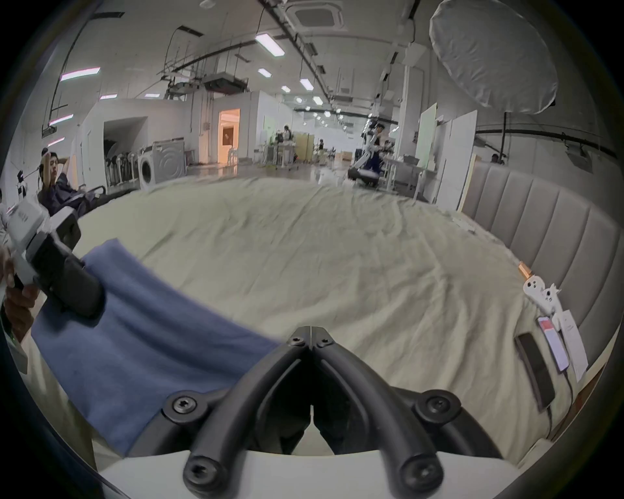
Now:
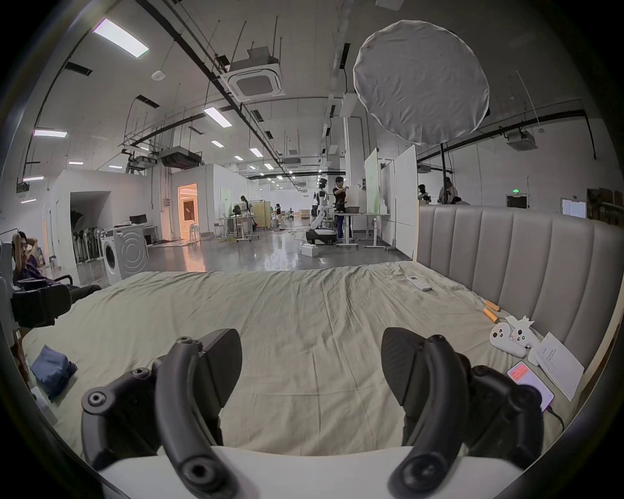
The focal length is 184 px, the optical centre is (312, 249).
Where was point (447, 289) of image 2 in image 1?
[488, 239]
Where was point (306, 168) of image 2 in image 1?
[357, 109]
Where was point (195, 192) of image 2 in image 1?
[236, 118]
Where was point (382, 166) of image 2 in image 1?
[439, 123]
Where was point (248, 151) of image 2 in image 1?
[297, 82]
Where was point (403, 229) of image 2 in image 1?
[446, 191]
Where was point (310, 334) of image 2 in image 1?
[370, 227]
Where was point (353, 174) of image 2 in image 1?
[406, 124]
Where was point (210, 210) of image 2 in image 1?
[251, 136]
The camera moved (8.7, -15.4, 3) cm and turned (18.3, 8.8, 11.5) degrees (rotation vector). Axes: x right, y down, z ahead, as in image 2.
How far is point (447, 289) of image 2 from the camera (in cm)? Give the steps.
Match in image 1: (488, 239)
Lens distortion: too large to triangulate
Depth ≈ 61.6 cm
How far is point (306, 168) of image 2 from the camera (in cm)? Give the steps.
Match in image 1: (357, 109)
Lens distortion: too large to triangulate
Depth ≈ 743.0 cm
